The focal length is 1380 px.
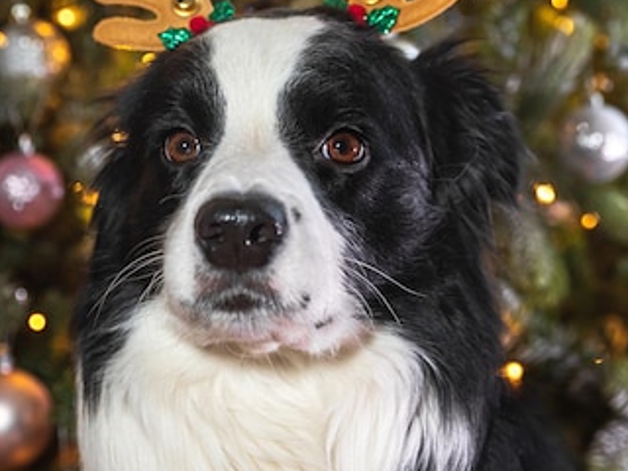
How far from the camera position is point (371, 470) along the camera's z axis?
1.60 meters

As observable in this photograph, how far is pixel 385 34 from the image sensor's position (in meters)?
1.73

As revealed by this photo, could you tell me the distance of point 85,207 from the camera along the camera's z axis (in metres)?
2.39

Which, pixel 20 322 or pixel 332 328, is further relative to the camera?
pixel 20 322

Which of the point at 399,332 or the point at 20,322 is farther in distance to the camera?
the point at 20,322

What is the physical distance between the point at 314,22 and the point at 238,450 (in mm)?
522

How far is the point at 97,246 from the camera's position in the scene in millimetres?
1776

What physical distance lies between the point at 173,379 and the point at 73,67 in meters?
0.97

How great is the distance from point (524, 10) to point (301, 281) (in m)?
1.05

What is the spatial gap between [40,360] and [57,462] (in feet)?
0.65

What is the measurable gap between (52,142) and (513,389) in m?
1.02

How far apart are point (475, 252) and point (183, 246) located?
382 mm

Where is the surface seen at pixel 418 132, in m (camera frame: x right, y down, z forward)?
(0.13, -0.13, 1.70)

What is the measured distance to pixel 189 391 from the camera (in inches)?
64.4

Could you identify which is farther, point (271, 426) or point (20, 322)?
point (20, 322)

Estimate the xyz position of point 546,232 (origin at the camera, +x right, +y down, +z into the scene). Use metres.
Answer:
(0.37, 0.00, 2.23)

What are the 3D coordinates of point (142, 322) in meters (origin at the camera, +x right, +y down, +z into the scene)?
(-0.21, 0.11, 1.66)

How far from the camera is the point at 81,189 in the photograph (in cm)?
230

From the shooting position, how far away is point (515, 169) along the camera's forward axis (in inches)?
68.7

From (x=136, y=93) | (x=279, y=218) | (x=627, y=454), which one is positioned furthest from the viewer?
(x=627, y=454)

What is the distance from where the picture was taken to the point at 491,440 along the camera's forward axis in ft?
5.43

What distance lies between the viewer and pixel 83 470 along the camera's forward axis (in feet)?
5.73

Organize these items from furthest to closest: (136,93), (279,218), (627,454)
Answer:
1. (627,454)
2. (136,93)
3. (279,218)
